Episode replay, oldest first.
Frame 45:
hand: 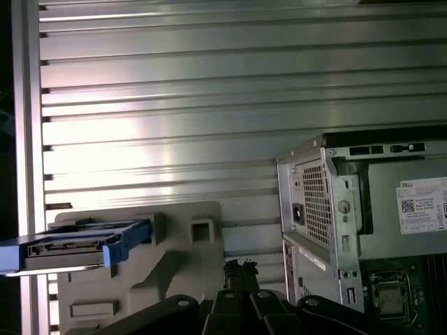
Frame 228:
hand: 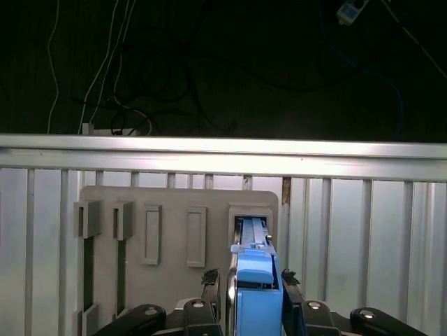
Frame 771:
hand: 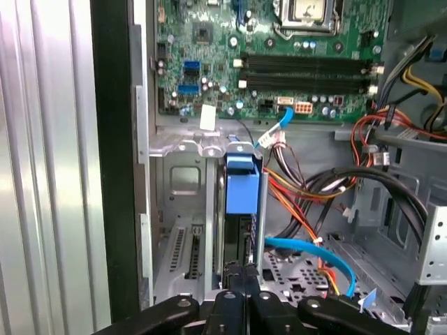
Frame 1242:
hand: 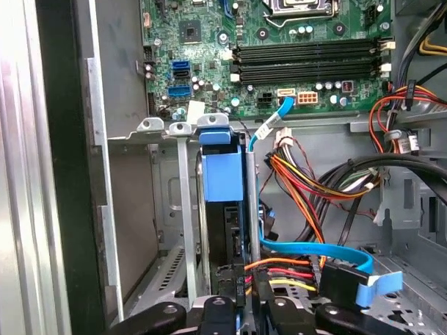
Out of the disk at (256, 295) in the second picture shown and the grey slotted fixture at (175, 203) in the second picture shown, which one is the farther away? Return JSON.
{"result": "grey slotted fixture"}
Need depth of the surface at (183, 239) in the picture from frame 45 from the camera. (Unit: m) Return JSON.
{"result_m": 0.364}
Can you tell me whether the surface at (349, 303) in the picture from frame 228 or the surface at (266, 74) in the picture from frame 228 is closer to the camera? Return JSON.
{"result": "surface at (349, 303) in the picture from frame 228"}
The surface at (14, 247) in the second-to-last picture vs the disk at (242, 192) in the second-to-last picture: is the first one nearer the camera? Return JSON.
{"result": false}
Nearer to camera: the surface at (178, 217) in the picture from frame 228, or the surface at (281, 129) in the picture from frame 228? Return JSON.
{"result": "surface at (178, 217) in the picture from frame 228"}
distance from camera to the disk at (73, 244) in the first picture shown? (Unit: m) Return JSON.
{"result_m": 0.216}
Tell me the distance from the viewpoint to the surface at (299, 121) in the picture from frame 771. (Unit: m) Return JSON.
{"result_m": 0.322}
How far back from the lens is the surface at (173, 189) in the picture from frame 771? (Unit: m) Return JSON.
{"result_m": 0.339}
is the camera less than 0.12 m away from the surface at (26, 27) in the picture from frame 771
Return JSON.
{"result": false}
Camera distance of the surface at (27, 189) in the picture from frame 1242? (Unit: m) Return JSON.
{"result_m": 0.149}
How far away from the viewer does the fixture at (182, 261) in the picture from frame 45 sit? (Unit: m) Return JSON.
{"result_m": 0.362}
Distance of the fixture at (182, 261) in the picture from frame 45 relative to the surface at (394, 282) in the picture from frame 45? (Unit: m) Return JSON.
{"result_m": 0.276}
